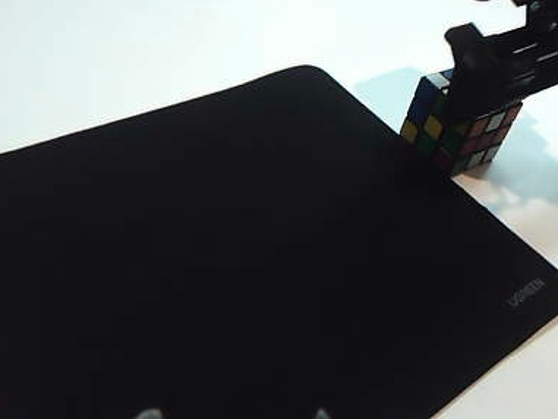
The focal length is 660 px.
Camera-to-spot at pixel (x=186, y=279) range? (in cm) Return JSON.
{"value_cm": 39.1}
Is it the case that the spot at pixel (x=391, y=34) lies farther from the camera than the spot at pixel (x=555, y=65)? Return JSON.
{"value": true}
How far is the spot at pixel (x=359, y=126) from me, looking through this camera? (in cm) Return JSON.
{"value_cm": 52.5}
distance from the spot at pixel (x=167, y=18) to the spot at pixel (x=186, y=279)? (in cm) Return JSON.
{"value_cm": 28.9}
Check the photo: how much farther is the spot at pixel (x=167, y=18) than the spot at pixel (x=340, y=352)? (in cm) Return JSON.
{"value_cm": 20.8}
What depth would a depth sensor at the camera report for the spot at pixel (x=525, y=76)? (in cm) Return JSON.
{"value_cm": 42.1}
